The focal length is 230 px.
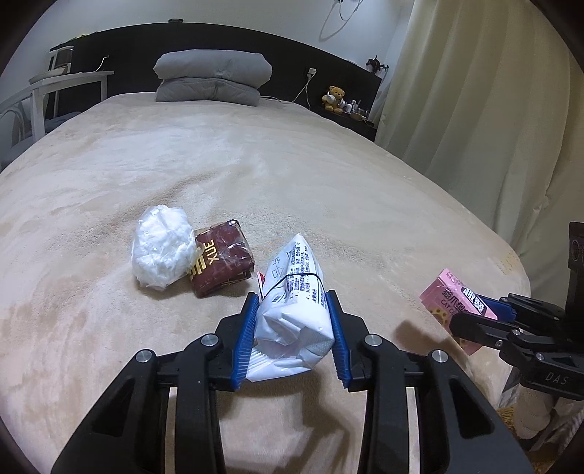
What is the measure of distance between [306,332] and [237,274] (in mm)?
86

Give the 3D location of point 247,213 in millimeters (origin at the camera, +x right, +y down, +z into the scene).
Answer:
(-49, -32, 239)

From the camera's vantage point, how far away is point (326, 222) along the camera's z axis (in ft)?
0.888

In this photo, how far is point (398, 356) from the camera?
67 millimetres

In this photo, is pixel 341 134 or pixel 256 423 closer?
pixel 256 423

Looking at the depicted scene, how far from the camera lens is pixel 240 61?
0.929 m

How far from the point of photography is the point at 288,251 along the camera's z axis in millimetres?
131

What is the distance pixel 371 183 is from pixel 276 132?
0.324 metres

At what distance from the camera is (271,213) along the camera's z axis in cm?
25.2

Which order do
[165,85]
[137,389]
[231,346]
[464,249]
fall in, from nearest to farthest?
[137,389]
[231,346]
[464,249]
[165,85]

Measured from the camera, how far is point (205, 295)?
6.14 inches

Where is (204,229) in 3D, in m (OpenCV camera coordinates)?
(-0.083, -0.012, 0.199)

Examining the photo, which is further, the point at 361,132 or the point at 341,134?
the point at 361,132

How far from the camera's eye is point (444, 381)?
50 mm

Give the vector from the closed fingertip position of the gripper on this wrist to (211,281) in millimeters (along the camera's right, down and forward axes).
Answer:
(-59, -7, 24)

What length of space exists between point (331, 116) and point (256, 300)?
1.948m

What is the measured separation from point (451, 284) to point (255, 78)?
136.8 centimetres

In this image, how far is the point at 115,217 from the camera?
0.170 metres

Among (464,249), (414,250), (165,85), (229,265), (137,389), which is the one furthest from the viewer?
(165,85)

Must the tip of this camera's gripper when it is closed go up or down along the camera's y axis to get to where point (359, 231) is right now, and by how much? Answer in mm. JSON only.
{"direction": "up", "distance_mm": 50}

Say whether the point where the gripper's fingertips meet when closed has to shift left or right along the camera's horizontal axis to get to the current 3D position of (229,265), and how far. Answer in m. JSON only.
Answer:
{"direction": "left", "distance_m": 0.046}

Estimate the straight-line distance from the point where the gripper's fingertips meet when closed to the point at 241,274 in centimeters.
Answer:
5.0

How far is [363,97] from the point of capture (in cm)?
178.4

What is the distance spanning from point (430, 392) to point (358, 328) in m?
0.042

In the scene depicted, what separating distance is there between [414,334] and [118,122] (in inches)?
33.80

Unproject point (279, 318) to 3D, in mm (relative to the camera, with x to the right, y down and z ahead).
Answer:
(-6, 31, 89)
